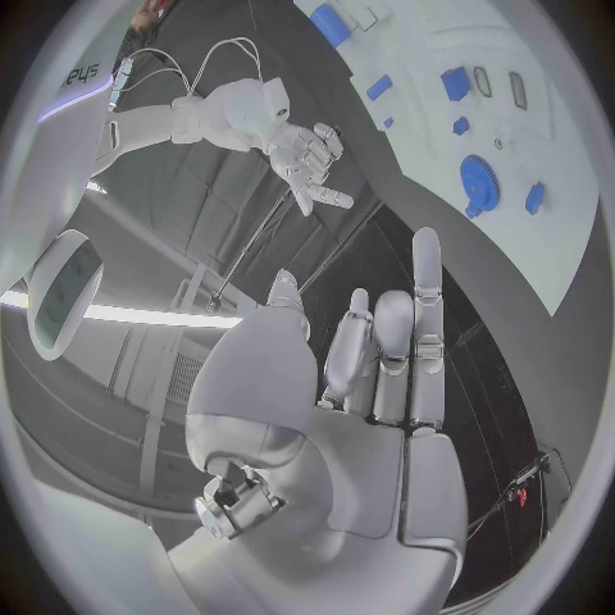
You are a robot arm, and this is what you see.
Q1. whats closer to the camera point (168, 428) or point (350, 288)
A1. point (350, 288)

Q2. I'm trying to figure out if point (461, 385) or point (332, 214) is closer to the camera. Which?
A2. point (461, 385)

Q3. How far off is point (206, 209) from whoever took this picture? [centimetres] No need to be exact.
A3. 115

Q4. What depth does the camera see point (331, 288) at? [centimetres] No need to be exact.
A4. 131

